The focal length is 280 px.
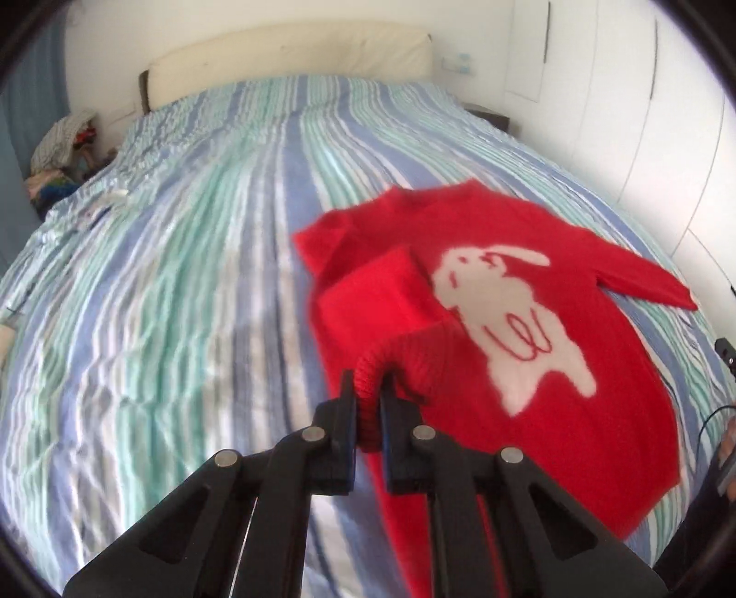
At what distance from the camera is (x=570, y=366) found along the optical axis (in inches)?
8.03

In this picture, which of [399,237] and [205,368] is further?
[399,237]

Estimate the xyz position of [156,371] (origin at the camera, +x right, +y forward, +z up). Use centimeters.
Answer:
(-18.1, 19.9, -5.9)

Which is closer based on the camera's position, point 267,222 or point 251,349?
point 251,349

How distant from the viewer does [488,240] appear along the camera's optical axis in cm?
32.3

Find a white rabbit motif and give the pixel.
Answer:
[543, 368]

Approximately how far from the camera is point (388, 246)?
304 millimetres

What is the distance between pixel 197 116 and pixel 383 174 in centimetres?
110.1

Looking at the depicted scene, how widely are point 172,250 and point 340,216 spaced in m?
0.23

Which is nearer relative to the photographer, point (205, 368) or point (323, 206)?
point (205, 368)

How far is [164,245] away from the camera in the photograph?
325 mm

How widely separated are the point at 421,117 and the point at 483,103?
114.8 centimetres

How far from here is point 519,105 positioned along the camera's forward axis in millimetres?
1339

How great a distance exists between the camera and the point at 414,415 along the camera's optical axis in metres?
0.09

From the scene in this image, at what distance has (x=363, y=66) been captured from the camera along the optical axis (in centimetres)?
109.7

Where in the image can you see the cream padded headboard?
(295, 55)

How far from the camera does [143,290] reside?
26.4 centimetres

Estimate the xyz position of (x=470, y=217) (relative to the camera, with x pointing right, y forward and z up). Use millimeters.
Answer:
(148, 349, 118)

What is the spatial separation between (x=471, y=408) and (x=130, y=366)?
298mm
